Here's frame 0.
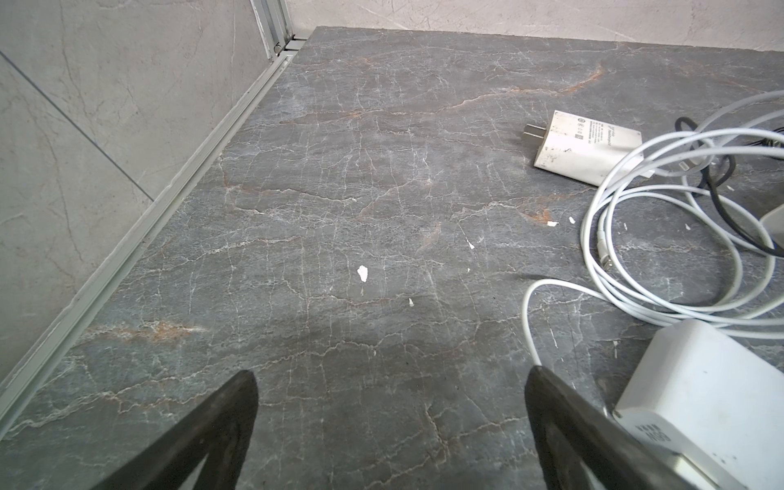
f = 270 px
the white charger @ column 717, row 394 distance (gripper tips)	13 centimetres
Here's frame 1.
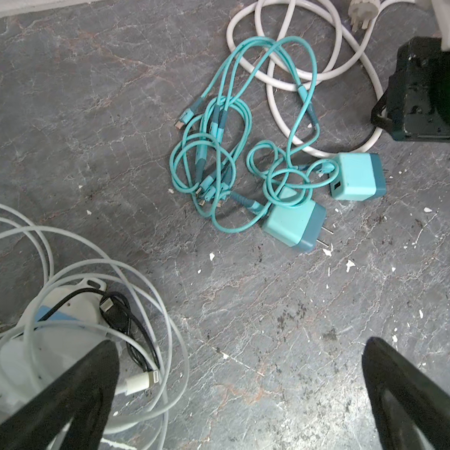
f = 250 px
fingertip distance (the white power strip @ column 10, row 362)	12 centimetres
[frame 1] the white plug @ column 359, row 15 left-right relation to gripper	Right
